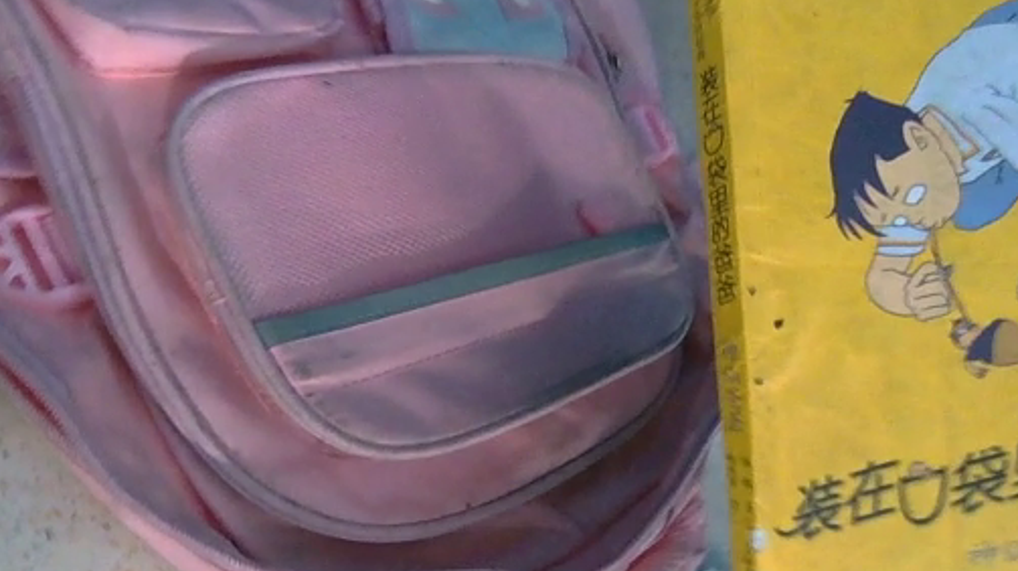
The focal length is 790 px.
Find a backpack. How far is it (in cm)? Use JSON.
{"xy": [300, 209], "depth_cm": 26.5}
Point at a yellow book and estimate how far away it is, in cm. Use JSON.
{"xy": [903, 100], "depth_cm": 19.7}
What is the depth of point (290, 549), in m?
0.258
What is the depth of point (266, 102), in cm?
26.8
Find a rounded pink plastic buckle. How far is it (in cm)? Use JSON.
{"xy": [17, 252], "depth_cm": 24.2}
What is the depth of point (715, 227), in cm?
20.3
